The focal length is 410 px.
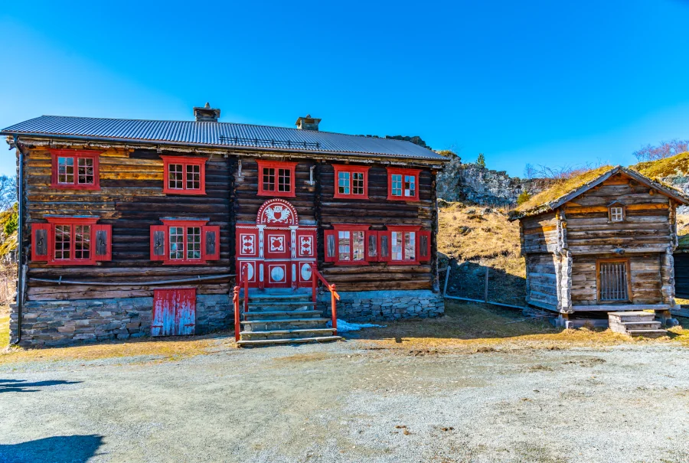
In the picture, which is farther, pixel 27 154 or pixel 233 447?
pixel 27 154

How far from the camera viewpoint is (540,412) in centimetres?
696

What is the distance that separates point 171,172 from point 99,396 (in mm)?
9313

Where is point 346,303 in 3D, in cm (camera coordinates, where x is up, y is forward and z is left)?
(-293, 1667, -8)

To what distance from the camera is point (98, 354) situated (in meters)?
12.1

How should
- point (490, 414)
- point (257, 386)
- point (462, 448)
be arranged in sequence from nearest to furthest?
point (462, 448) < point (490, 414) < point (257, 386)

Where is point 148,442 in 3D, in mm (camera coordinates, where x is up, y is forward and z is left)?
(-3022, 5863, 2797)

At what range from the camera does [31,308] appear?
1392 cm

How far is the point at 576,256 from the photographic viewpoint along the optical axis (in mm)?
15711

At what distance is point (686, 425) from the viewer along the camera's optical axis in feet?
20.9

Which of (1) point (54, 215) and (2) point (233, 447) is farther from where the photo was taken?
(1) point (54, 215)

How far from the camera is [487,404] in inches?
290

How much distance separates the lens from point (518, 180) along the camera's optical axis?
39.8 metres

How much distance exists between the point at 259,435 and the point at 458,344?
336 inches

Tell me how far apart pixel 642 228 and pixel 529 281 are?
186 inches

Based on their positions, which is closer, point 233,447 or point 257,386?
point 233,447

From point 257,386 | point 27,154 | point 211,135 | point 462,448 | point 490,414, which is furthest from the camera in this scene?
point 211,135

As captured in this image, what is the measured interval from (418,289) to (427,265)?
1.11 metres

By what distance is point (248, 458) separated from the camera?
538 centimetres

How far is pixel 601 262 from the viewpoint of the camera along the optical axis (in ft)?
52.1

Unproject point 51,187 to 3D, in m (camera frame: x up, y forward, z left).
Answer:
(1.52, 14.30, 10.21)

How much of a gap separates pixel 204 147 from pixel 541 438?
13.9 m

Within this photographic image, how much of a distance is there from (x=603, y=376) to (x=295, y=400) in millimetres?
6906
